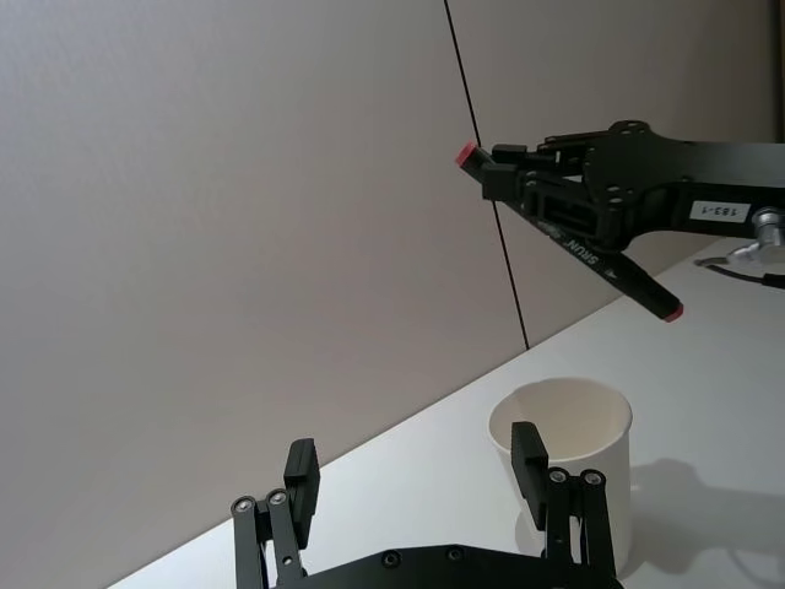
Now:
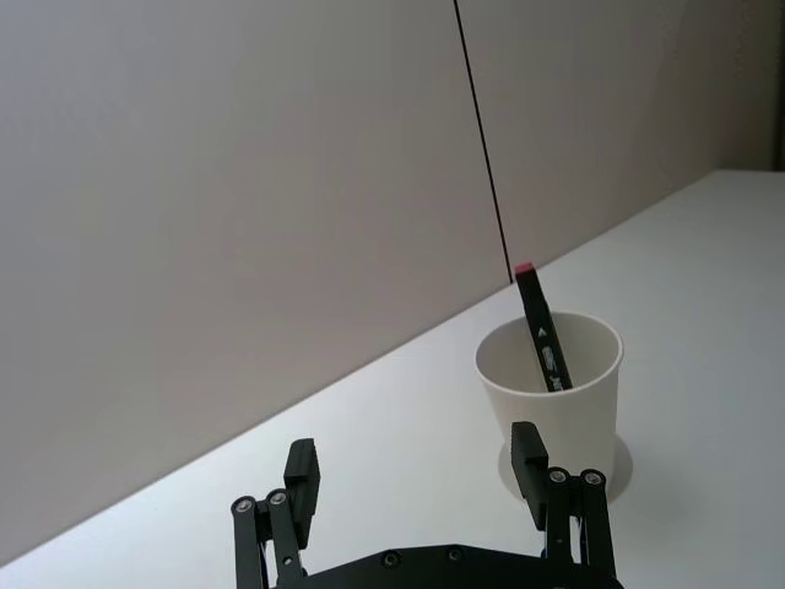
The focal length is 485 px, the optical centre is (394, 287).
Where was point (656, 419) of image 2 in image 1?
[675, 488]
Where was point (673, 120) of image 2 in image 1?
hidden
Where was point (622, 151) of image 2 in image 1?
hidden
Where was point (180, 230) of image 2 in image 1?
[206, 299]
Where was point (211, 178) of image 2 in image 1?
[237, 251]
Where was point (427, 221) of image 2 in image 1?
[439, 291]
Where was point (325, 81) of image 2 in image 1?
[344, 163]
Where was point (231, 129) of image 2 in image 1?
[257, 206]
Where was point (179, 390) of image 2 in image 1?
[196, 457]
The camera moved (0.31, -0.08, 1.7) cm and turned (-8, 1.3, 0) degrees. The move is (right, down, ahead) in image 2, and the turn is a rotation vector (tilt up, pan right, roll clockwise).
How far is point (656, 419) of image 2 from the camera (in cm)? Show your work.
In image 1: (675, 488)
Lens distortion: small
With the camera's turn undone = (675, 488) rotated by (8, -1.3, 0) degrees = (648, 411)
Parallax in x = 648 − 656 = -8 px, too small to triangulate
Depth ≈ 35.5 cm
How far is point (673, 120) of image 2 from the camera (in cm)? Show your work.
In image 1: hidden, so can't triangulate
Depth ≈ 66.8 cm
